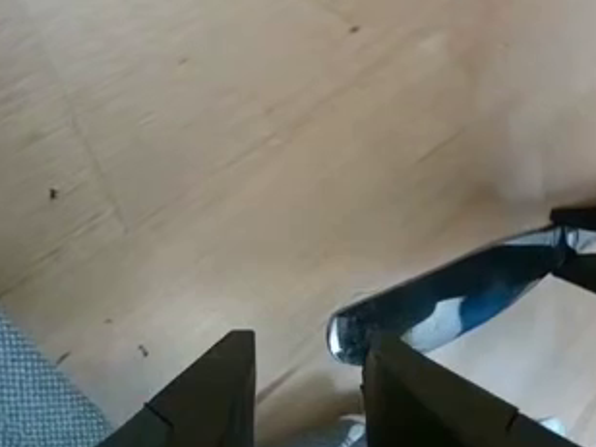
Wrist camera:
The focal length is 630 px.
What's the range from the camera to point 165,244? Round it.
I'd say 11 centimetres.
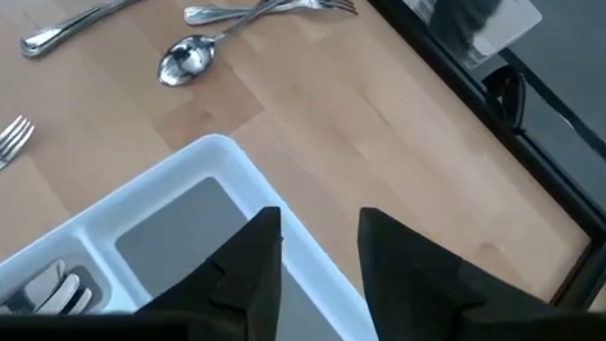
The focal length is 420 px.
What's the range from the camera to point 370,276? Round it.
I'd say 10 centimetres.
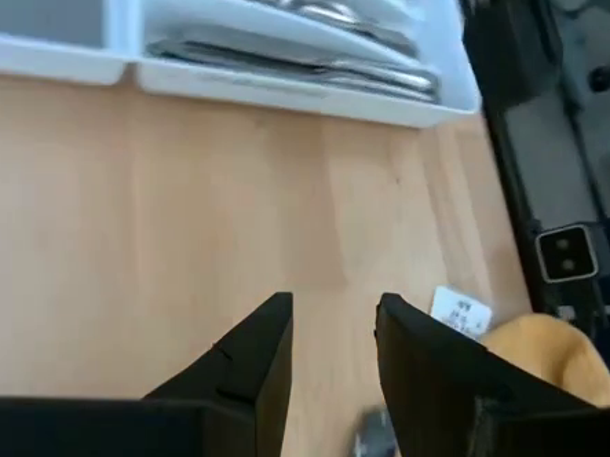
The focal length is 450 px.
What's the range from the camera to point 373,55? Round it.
I'd say 35 centimetres.
